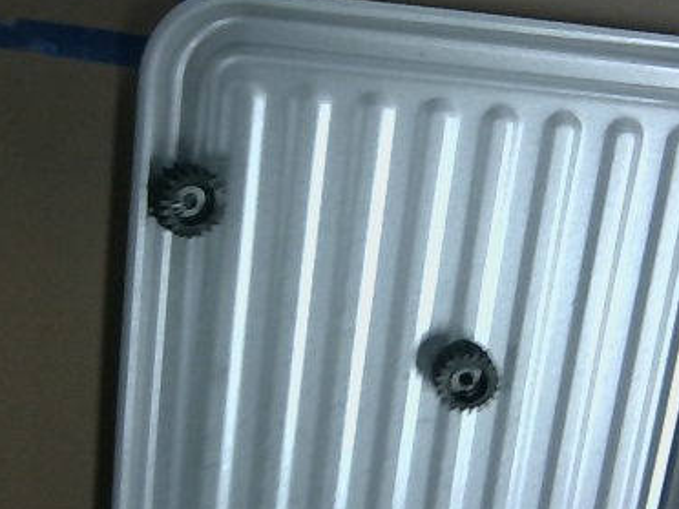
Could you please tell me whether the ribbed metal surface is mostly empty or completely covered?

Mostly empty

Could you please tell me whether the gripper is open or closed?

Can't tell; the gripper isn't visible

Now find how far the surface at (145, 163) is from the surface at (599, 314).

~155 mm

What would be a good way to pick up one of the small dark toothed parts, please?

Grip it gently by its sides

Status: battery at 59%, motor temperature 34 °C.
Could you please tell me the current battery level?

The battery is at 59%.

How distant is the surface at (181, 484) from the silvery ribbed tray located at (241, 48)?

~148 mm

